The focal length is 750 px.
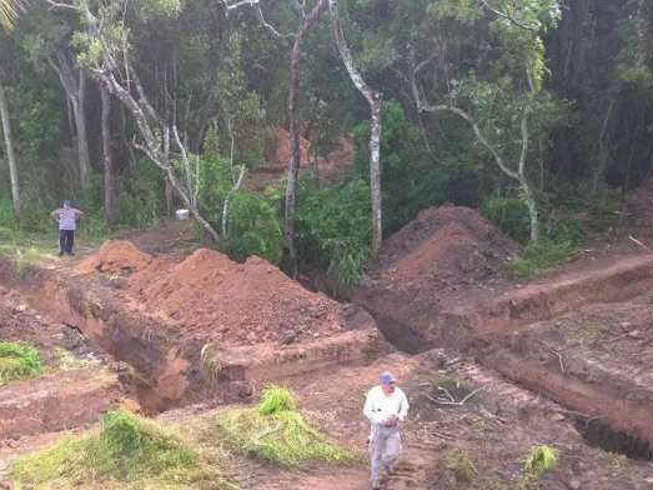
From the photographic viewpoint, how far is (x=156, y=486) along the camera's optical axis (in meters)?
7.21

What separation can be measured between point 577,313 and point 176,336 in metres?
6.22

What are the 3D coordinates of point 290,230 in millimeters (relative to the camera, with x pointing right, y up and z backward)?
(-716, 283, -14686)

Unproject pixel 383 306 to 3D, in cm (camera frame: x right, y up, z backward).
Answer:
(105, -114, -1380)

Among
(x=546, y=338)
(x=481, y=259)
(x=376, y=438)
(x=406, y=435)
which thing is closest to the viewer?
(x=376, y=438)

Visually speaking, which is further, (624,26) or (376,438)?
(624,26)

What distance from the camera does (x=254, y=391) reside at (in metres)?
9.92

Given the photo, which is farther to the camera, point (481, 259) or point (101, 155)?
point (101, 155)

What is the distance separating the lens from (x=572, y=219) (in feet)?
49.0

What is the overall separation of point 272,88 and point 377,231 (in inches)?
298

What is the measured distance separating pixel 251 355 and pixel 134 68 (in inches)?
356

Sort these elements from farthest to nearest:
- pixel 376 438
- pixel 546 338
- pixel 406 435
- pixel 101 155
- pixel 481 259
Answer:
pixel 101 155, pixel 481 259, pixel 546 338, pixel 406 435, pixel 376 438

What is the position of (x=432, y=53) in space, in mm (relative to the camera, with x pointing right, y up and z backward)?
(2091, 3789, -14896)

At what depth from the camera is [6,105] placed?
698 inches

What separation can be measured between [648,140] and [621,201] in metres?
2.04

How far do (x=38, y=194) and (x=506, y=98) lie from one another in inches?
468

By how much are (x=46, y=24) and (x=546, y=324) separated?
36.8 ft

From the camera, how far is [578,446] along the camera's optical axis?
8681 mm

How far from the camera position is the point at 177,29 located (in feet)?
53.7

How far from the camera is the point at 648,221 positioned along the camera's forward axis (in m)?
15.5

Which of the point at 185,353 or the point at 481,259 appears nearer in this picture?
the point at 185,353

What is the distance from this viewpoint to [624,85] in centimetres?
1485

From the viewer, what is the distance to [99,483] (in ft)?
23.8
